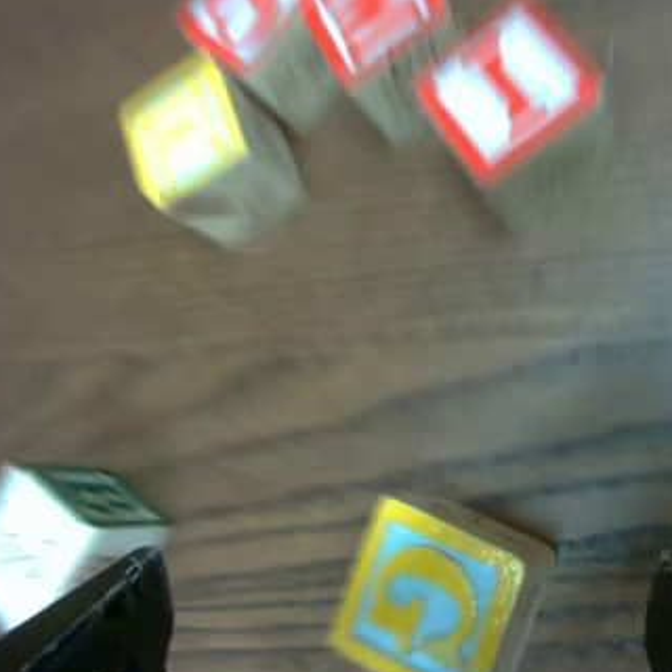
Operator: If the screen darkens row by row starting at the top, which of the wooden block near x=442, y=601 or the yellow wooden cube near x=208, y=150 goes dark first?
Robot: the yellow wooden cube
Operator: If this photo were mirrored left-to-right, would the yellow block near x=181, y=116 appear on the left or right of the wooden block near x=442, y=601?
Robot: right
Operator: If I put my fingers on the left side of the wooden block near x=442, y=601, from the camera's view, are they between the wooden block near x=442, y=601 and the yellow block near x=181, y=116?
Robot: yes
Operator: If this image were projected onto a see-through screen, is the yellow wooden cube near x=208, y=150 on the right or left for viewers behind the screen?
Robot: right
Operator: Would the yellow wooden cube near x=208, y=150 have to move leftward in the picture to reach its centre?
Robot: no
